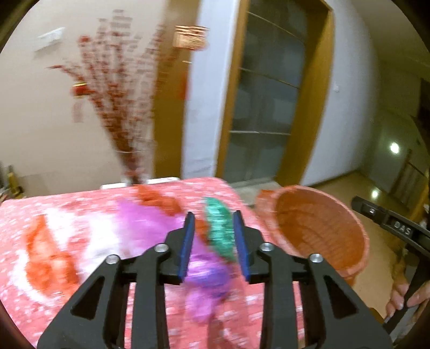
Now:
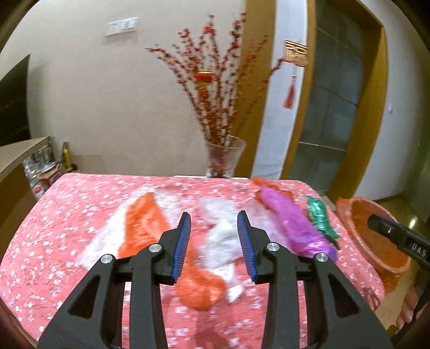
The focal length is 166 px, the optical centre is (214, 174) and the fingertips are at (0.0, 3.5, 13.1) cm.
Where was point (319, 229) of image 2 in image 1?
[212, 240]
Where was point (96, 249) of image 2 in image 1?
[21, 270]
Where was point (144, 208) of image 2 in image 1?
[36, 230]
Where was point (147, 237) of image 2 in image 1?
[40, 257]
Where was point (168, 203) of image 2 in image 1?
[65, 221]
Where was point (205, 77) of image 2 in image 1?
[78, 90]
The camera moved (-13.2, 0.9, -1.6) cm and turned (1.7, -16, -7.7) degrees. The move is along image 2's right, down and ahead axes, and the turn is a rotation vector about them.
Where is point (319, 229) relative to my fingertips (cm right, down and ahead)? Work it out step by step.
Same point in image 1: (212, 240)
Lens distortion: too large to triangulate
Estimated depth ≈ 23.0 cm
Right of the camera ≈ 17.9 cm
Down from the camera ≈ 9.4 cm
From the fingertips = (right, down, depth) - fingertips = (17.9, 9.4, 23.0) - (0.0, 3.5, 13.1) = (17.9, 5.9, 9.9) cm
If I closed now, would that point be between the fingertips? no
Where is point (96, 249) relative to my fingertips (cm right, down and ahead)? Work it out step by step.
Same point in image 1: (21, 270)
Lens distortion: too large to triangulate
Estimated depth ≈ 16.3 cm
Right of the camera ≈ -15.8 cm
Down from the camera ≈ 10.1 cm
From the fingertips = (right, down, depth) - fingertips = (-15.8, 10.1, 16.3) - (0.0, 3.5, 13.1) = (-15.8, 6.6, 3.2) cm
If I closed now, would that point be between the fingertips? no
